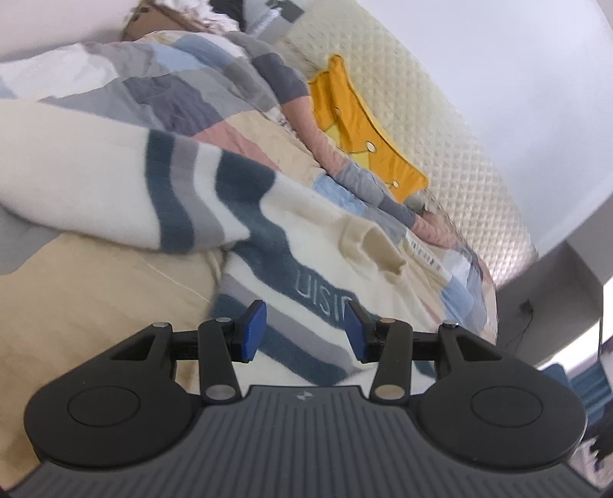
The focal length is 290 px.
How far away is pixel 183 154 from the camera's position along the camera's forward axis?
0.312 m

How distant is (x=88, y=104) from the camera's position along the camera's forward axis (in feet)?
0.833

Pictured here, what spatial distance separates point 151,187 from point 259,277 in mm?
154

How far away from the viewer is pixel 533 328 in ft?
4.660

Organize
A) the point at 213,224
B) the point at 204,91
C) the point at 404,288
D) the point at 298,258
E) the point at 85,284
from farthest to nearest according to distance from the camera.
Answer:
1. the point at 404,288
2. the point at 204,91
3. the point at 298,258
4. the point at 213,224
5. the point at 85,284

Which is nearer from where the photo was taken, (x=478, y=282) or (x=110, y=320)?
(x=110, y=320)

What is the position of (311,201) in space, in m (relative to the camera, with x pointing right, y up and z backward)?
(0.009, 0.066, -0.472)

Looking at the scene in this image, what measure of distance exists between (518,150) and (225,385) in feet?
5.451

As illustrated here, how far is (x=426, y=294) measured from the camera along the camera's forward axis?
2.580 feet

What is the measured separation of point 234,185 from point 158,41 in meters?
0.540

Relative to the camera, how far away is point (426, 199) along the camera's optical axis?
1.252m

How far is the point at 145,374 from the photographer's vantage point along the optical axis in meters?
0.060

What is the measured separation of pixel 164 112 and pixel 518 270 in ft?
6.050

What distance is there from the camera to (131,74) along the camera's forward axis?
353 mm

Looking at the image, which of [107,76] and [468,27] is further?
[468,27]

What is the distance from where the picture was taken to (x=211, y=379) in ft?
0.212

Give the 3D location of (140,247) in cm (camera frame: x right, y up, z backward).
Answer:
(-15.0, -0.6, -23.0)

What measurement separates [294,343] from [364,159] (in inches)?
32.95

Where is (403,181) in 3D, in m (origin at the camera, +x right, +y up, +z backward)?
(0.382, 0.234, -1.070)

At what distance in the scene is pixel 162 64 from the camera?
0.450 metres

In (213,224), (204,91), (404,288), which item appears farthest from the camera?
(404,288)

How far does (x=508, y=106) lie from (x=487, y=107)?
0.437ft

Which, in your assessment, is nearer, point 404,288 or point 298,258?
point 298,258
